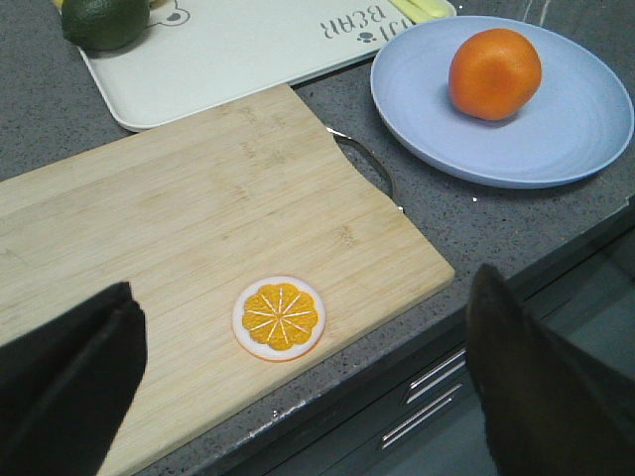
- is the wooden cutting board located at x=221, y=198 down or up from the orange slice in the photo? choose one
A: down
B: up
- B: up
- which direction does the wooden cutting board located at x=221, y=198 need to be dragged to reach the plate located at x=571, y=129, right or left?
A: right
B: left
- A: right
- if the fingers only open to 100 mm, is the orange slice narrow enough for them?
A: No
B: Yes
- B: Yes
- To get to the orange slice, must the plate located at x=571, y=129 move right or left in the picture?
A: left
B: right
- A: left
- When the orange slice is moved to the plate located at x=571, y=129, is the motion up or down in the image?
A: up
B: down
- A: up
